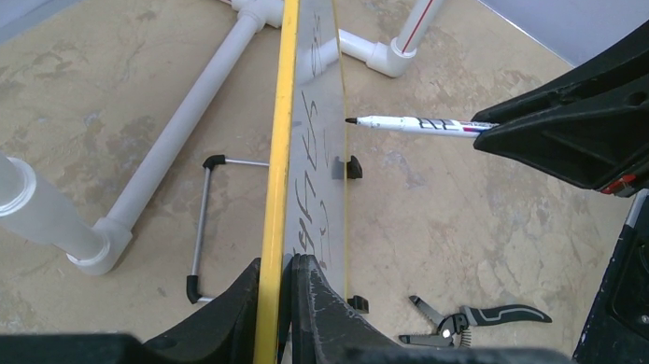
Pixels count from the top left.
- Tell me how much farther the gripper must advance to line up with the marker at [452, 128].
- 114 mm along the approach axis.
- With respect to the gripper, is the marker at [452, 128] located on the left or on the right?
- Hmm, right.
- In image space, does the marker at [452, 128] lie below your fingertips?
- No.
